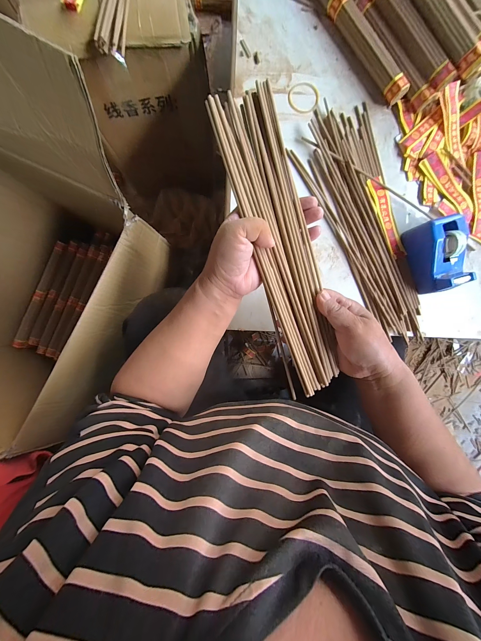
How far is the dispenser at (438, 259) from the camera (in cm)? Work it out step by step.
Opposite edges: (430, 220), (451, 288)
Actual size ≈ 10.2 cm
Size in pixels = √((451 - 430)² + (288 - 220)²) = 71 px
Focal length ≈ 230 px
Distance = focal length × actual size / size in pixels = 230 × 10.2 / 71 = 33.0 cm
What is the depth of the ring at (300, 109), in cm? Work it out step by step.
Opposite edges: (287, 98), (319, 98)
Actual size ≈ 4.9 cm
Size in pixels = 319 - 287 = 32 px
Distance = focal length × actual size / size in pixels = 230 × 4.9 / 32 = 35.2 cm
